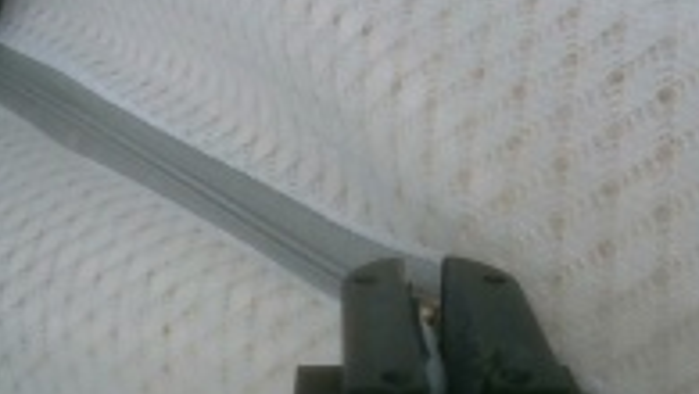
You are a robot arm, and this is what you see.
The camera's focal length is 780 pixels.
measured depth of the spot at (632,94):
0.131 m
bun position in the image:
not in the image
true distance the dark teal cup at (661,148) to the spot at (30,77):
no dark teal cup in this image
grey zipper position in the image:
(130,152)
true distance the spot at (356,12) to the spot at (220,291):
0.062 m
